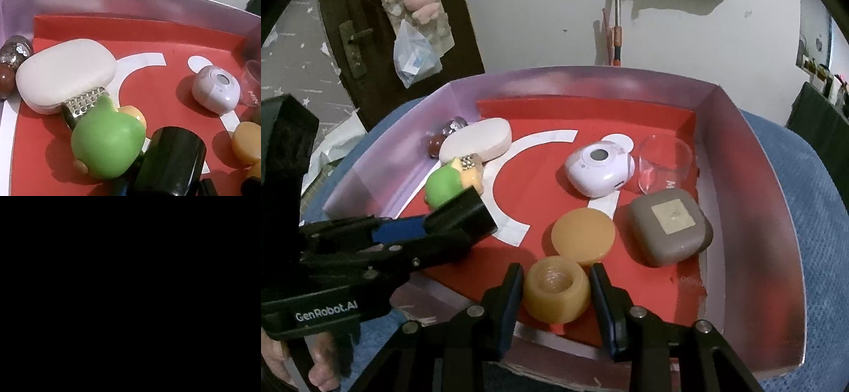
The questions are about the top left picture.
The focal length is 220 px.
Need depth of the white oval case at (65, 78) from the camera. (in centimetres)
Estimated at 13.7 cm.

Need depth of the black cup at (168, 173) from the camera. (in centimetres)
Estimated at 10.6 cm.

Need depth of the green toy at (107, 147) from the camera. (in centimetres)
Estimated at 10.7 cm.

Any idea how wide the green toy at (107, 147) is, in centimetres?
My estimate is 3.7 cm.

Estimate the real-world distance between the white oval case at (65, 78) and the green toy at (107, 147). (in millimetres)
Close to 66 mm.

